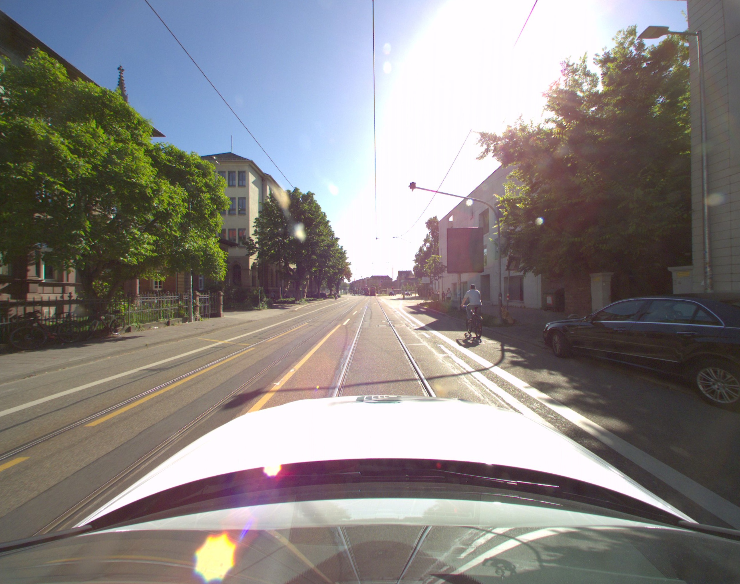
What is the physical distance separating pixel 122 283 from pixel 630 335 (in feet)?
59.3

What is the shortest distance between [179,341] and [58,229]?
15.3 feet

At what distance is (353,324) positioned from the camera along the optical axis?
1347 cm

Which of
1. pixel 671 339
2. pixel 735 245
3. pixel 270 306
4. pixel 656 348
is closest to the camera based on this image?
pixel 671 339

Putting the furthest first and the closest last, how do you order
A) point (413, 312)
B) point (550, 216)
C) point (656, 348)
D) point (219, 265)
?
point (413, 312)
point (219, 265)
point (550, 216)
point (656, 348)

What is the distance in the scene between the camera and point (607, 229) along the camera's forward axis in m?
9.28

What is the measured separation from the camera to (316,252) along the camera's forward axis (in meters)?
35.6

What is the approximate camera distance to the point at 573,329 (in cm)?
604

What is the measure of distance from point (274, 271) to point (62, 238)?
3877 cm

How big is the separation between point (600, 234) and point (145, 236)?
15777 millimetres

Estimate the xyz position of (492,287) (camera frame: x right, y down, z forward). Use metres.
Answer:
(11.36, -0.30, 26.72)

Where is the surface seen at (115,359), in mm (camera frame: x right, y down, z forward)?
(-6854, 1803, 7308)

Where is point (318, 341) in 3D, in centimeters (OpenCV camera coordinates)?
(-179, 161, 879)

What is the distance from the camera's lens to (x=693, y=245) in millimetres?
8449

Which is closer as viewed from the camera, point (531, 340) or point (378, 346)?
point (378, 346)

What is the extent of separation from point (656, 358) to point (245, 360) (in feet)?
25.2

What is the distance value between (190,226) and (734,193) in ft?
64.6

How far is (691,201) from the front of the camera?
8.48 metres

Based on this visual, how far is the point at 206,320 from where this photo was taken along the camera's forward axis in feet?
53.0

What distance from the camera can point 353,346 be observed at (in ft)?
26.1

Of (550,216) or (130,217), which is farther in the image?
(550,216)

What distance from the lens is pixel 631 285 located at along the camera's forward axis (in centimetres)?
1333
